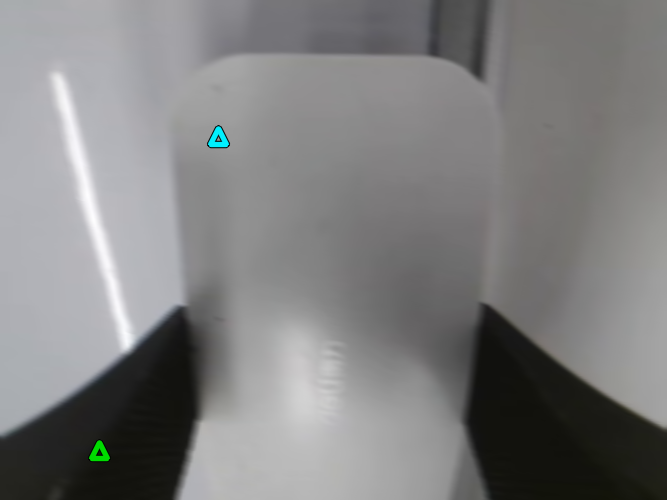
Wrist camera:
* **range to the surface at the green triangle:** 0.07 m
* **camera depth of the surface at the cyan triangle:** 0.10 m
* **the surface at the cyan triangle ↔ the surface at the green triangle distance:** 0.06 m
